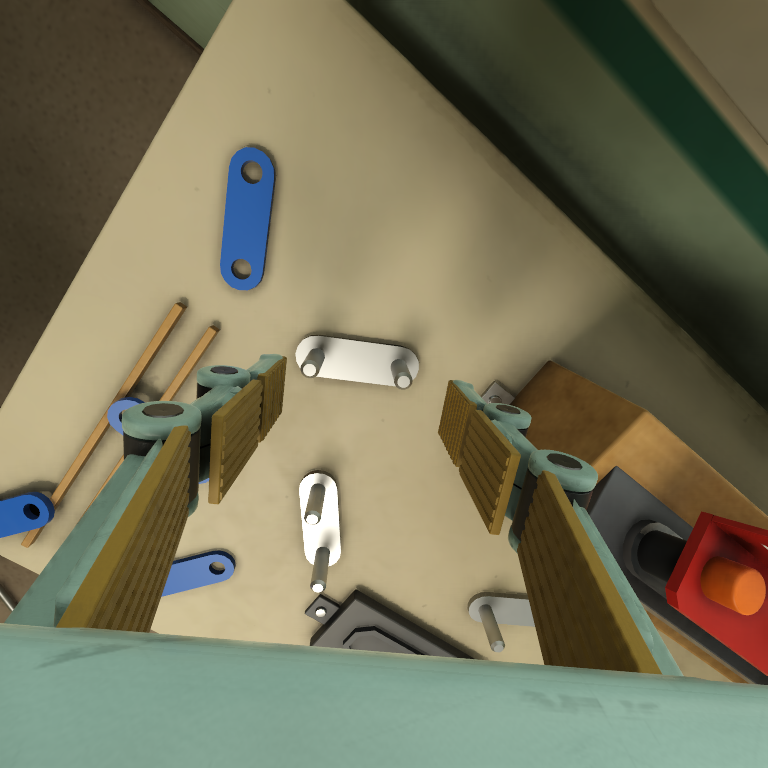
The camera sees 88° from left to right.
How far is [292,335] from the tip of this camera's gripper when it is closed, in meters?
0.11

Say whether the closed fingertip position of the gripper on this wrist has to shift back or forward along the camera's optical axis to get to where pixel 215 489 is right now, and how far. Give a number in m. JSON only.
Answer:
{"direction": "back", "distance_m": 0.068}

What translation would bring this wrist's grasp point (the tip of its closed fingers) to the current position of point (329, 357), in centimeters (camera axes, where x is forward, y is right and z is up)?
(8.8, -3.0, 3.2)

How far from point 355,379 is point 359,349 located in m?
0.02

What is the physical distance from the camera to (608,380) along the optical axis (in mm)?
308

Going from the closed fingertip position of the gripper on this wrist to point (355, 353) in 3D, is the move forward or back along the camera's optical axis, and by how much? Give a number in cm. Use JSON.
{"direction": "forward", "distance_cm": 8.8}

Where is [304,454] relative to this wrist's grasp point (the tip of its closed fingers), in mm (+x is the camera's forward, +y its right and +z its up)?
(115, -53, -43)

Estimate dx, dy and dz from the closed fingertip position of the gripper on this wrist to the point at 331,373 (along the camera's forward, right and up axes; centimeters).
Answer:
(9.1, -2.9, 2.0)

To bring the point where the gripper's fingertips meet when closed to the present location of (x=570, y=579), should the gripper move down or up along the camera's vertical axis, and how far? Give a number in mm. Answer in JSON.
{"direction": "down", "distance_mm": 30}

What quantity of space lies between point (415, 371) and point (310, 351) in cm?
7.7

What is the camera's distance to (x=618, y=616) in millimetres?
70

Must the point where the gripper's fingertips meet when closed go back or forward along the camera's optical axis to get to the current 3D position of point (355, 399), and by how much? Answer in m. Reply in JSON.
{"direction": "forward", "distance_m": 0.103}

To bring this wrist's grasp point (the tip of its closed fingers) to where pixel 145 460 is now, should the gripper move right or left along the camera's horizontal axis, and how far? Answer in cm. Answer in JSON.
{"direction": "left", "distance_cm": 4.7}

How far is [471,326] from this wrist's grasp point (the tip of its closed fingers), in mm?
130

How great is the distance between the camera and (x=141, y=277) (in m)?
0.27

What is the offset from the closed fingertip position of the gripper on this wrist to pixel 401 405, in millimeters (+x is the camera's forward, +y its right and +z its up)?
(107, 23, -4)

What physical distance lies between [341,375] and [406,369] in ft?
0.18

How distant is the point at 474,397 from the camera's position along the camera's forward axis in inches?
7.47

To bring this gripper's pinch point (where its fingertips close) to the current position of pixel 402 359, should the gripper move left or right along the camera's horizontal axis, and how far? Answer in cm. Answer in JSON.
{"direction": "right", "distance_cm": 2.3}

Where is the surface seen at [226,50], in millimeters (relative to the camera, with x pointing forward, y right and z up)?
(236, -93, 198)
